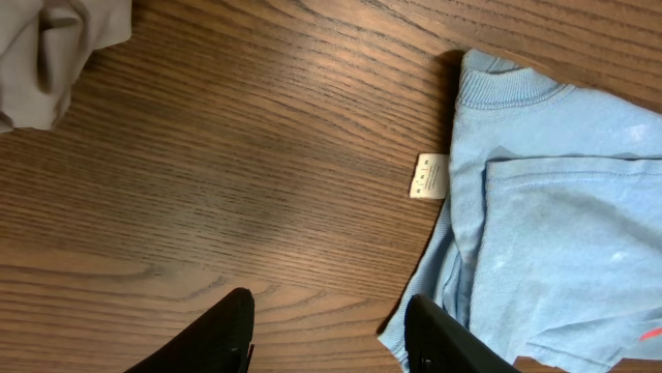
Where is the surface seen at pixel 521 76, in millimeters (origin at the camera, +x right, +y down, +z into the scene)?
(95, -56, 167)

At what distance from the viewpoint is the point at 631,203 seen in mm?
212

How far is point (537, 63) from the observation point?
0.174 meters

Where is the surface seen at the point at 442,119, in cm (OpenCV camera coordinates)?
(5.8, -3.6, 17.9)

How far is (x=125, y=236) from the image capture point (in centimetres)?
17.7

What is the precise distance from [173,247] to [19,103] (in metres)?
0.100

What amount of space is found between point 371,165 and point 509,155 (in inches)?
2.96

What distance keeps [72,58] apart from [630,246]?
301 mm

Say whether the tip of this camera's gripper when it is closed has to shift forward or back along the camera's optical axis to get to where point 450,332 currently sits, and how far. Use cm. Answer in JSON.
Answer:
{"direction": "back", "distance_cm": 2.6}

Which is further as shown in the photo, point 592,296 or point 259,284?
point 592,296

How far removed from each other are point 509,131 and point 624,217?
0.114m

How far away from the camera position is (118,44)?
0.468ft

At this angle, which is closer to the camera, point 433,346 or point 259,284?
point 433,346

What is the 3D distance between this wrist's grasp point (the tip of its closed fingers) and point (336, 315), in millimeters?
136

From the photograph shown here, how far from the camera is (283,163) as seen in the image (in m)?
0.175

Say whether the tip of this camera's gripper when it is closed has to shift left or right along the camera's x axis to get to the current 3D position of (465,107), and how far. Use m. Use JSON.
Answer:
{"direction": "right", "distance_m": 0.066}

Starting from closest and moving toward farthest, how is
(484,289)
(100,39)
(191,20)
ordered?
1. (100,39)
2. (191,20)
3. (484,289)

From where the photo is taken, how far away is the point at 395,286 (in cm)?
21.9

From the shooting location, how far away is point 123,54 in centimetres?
14.4

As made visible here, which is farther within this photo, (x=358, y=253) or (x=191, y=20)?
(x=358, y=253)

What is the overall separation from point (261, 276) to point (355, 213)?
6.7cm

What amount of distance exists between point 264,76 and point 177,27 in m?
0.041

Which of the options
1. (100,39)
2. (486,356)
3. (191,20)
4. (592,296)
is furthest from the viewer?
(592,296)

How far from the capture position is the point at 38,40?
0.100m

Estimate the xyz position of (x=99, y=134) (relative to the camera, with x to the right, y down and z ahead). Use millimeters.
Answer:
(-109, -25, 156)

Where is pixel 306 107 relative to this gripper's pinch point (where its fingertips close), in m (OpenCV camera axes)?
(-0.012, -0.073, 0.070)

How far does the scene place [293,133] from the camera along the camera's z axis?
0.555ft
